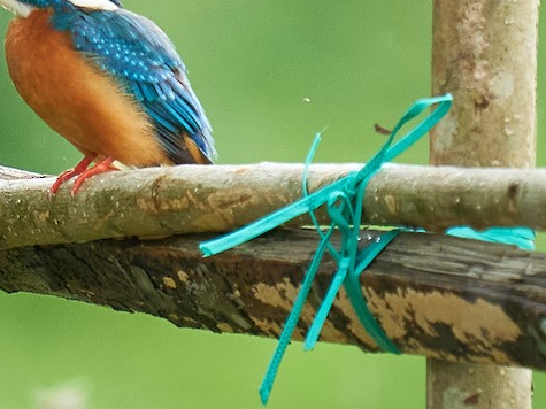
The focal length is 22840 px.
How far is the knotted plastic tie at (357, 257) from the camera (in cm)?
834.7
